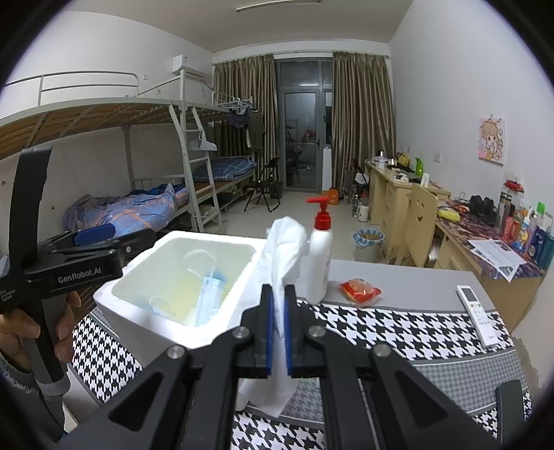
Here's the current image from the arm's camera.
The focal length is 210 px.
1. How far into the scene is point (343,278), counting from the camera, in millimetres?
458 mm
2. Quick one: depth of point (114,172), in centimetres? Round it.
187 cm
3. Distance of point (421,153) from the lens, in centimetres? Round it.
200 cm
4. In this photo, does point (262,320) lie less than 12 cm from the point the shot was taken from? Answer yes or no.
Yes
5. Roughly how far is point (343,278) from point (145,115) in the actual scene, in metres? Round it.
2.44 m
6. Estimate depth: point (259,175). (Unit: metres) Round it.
3.80 m
